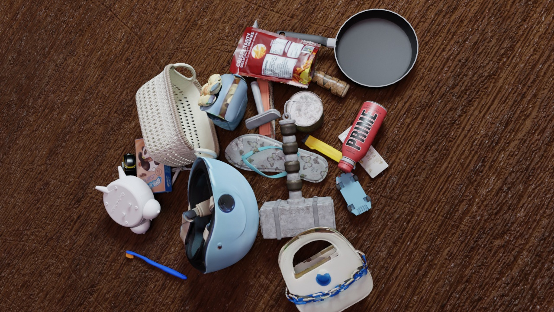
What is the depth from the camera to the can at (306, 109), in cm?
99.8
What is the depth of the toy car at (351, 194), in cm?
97.7
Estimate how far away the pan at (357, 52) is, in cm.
101.3
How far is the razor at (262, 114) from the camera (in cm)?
100.3
